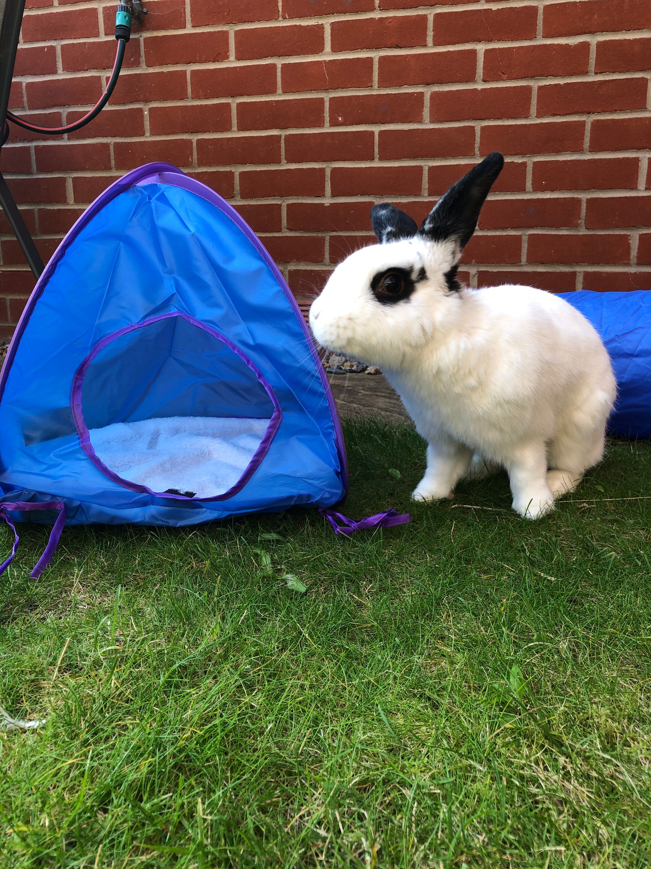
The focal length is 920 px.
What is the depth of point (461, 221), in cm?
115.9
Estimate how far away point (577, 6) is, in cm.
168.9
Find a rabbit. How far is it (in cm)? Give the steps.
Location: (471, 355)
Edge pixels: (372, 209), (578, 482)
Size in the image = sqrt((578 - 372)**2 + (482 - 209)**2) = 342 px
Actual size ~ 44.4 cm
Depth = focal length * actual size / size in the image = 920 * 44.4 / 342 = 119.4 cm
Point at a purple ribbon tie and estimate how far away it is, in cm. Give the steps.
Location: (363, 524)
Edge pixels: (322, 515), (409, 520)
Size in the image = sqrt((409 - 322)**2 + (520 - 515)**2) = 87 px
Actual size ~ 11.6 cm
Depth = focal length * actual size / size in the image = 920 * 11.6 / 87 = 122.7 cm
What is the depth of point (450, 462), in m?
1.31
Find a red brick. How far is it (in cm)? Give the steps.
Location: (536, 61)
Edge pixels: (483, 65), (589, 56)
Size in the image = sqrt((589 - 483)**2 + (65 - 56)**2) = 106 px
Actual size ~ 19.9 cm
Depth = focal length * actual size / size in the image = 920 * 19.9 / 106 = 172.7 cm
